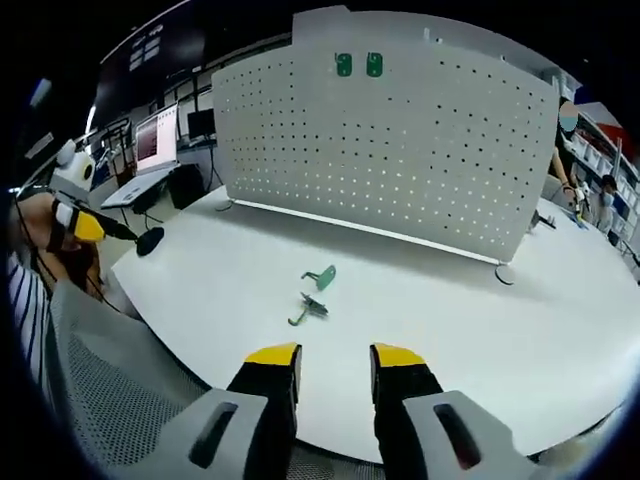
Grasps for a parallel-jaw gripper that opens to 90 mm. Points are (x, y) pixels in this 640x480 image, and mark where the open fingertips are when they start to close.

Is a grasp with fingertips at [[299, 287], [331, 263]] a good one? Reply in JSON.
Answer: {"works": false, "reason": "misses"}

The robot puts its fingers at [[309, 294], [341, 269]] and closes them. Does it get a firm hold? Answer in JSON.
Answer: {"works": true}

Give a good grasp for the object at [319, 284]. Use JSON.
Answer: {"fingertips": [[315, 274], [339, 287]]}

